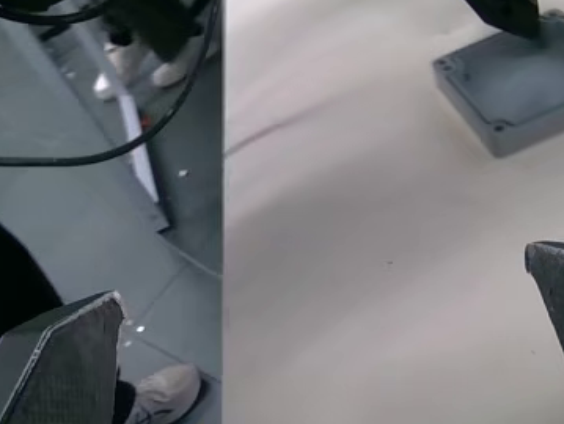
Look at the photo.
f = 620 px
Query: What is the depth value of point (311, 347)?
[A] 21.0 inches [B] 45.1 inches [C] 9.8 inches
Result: C
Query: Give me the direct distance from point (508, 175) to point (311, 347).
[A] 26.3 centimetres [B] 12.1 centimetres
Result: B
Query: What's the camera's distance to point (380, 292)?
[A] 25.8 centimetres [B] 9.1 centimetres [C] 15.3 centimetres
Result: A
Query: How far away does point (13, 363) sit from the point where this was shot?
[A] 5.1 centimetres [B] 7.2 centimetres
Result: B
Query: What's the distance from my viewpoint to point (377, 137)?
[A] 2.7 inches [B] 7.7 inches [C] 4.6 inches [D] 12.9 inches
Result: D
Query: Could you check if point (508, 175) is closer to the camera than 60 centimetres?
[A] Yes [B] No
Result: A
